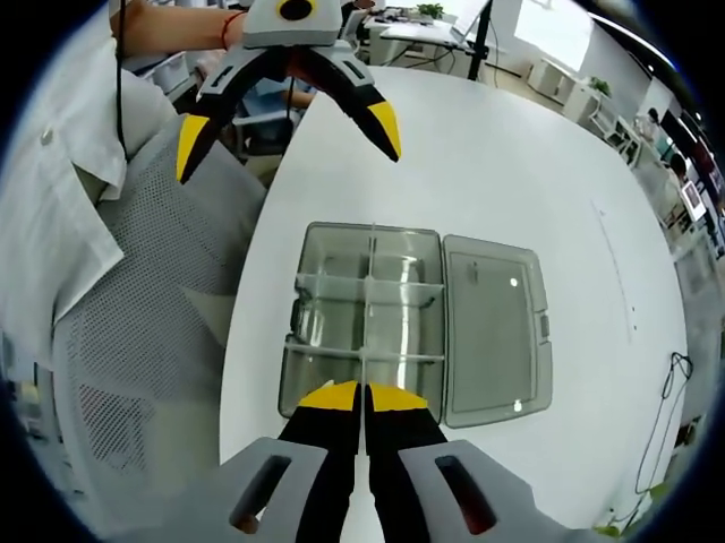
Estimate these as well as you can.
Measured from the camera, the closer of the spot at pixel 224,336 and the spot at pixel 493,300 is the spot at pixel 493,300.
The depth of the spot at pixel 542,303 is 18.8 centimetres.
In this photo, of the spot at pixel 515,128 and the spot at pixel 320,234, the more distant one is the spot at pixel 515,128.
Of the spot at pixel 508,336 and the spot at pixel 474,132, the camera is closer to the spot at pixel 508,336.
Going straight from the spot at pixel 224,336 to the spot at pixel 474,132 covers 49.5 centimetres.
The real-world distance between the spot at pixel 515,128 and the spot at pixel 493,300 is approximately 44.2 centimetres.
